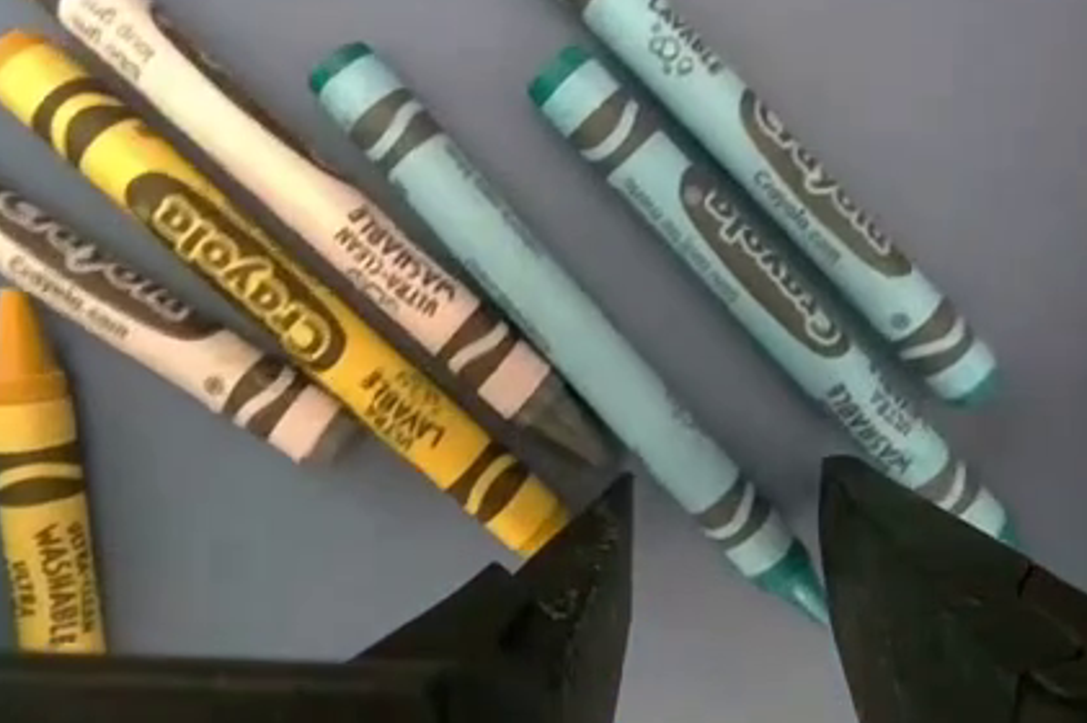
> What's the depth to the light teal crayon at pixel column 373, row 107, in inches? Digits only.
3.7
